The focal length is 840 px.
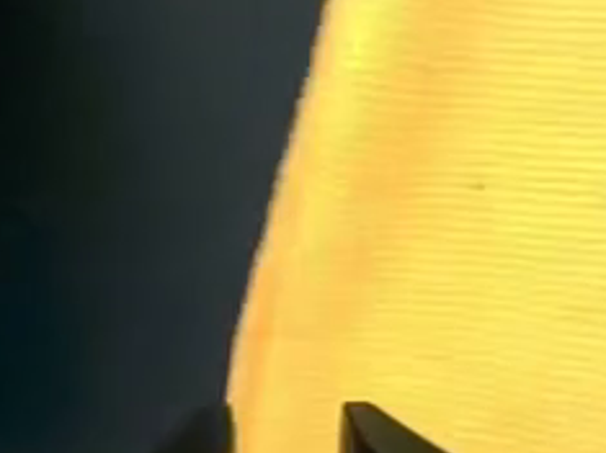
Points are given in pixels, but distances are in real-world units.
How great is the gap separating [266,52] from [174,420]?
0.08 metres

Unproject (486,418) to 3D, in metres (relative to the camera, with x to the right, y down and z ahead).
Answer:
(0.031, 0.033, 0.146)

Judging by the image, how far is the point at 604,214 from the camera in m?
0.15

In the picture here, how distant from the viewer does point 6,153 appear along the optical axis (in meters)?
0.20

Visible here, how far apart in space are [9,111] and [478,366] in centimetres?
12.5

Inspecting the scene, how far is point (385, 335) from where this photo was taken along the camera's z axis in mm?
152

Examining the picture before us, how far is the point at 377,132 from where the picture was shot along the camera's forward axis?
0.515ft

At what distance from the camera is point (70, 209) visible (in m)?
0.19

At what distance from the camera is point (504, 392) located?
5.74 inches

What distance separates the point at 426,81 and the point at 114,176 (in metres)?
0.07

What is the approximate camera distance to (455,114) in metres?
0.15

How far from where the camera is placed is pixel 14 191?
0.20 m

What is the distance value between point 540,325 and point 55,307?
0.11m

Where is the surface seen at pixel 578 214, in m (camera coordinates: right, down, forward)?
(0.046, -0.002, 0.148)

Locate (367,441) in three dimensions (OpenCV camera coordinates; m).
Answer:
(0.007, 0.024, 0.091)

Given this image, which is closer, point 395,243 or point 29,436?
point 395,243

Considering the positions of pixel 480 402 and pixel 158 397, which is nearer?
pixel 480 402

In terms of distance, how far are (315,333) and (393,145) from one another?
37 mm

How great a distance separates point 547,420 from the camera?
14.3cm
